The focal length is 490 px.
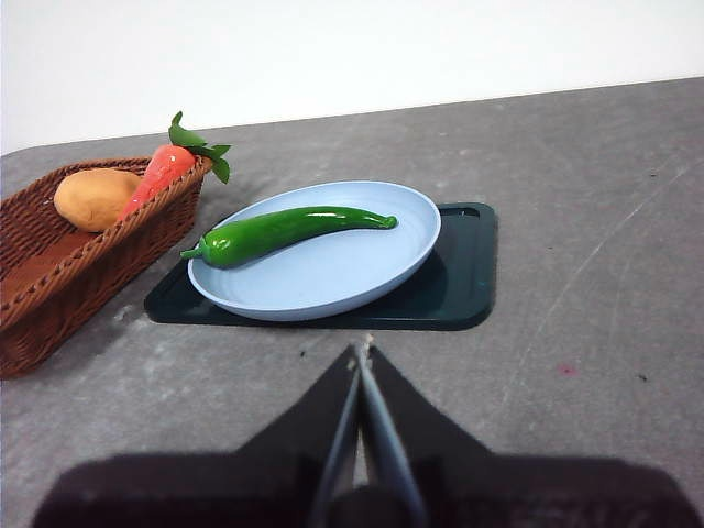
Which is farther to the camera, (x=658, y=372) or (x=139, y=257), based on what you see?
(x=139, y=257)

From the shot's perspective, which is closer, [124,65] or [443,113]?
[443,113]

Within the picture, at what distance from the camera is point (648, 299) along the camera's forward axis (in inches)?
12.04

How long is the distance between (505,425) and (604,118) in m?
0.44

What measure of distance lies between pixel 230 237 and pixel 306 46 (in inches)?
16.29

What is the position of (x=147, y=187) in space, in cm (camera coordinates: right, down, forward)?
(-19.1, -6.7, 44.7)

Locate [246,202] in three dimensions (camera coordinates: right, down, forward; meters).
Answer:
(-0.124, -0.065, 0.539)

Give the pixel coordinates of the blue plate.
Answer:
[363,282]

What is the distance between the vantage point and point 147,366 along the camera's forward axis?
33.6 cm

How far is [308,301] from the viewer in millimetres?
358

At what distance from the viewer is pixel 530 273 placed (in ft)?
1.14

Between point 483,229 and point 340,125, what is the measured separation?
37.5 centimetres

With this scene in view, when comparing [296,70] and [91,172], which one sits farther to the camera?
[296,70]

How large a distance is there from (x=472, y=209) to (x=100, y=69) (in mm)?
656

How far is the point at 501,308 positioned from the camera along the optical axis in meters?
0.32

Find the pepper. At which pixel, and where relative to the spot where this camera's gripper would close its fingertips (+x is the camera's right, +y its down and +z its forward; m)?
[288,230], offset (-0.061, -0.053, 0.284)

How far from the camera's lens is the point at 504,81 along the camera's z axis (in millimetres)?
669

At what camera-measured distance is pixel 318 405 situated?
95 mm

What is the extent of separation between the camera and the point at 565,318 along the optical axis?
305mm
